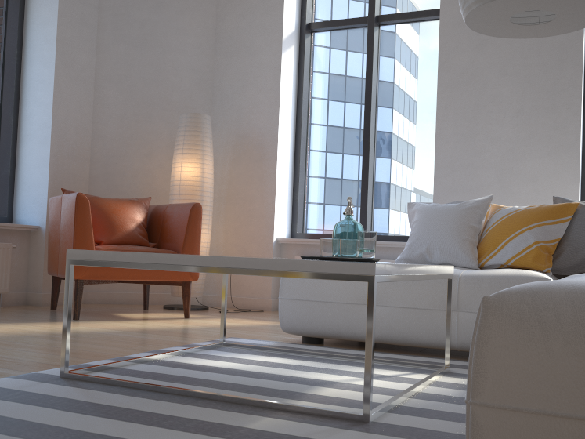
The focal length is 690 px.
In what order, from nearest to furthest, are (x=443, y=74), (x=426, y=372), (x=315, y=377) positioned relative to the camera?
(x=315, y=377) → (x=426, y=372) → (x=443, y=74)

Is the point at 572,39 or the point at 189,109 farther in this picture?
the point at 189,109

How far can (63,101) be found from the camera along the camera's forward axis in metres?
5.35

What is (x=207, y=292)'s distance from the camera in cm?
592

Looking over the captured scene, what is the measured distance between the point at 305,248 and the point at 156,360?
121 inches

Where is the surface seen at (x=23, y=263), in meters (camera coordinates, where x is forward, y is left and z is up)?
(5.20, 2.02, -0.33)

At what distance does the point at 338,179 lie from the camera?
600cm

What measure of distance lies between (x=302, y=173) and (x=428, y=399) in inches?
157

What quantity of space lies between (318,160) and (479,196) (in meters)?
1.58

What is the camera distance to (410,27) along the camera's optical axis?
582cm

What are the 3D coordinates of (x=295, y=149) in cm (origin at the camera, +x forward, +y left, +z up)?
(604, -3, 61)

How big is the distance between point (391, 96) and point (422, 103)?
0.89 ft

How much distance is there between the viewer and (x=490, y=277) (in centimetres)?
322

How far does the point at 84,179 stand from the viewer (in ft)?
18.3

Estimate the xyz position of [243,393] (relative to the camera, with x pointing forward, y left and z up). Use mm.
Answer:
(2192, 157, -553)

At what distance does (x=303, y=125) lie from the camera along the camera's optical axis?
6.08 metres

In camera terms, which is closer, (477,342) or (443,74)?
(477,342)

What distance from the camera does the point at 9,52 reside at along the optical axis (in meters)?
5.39

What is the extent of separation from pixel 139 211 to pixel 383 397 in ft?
10.1

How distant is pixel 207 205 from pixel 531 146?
8.02 feet

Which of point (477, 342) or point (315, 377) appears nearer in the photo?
point (477, 342)

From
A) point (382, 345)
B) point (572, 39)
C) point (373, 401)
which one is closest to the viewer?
point (373, 401)

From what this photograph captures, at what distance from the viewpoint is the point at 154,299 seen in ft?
18.9
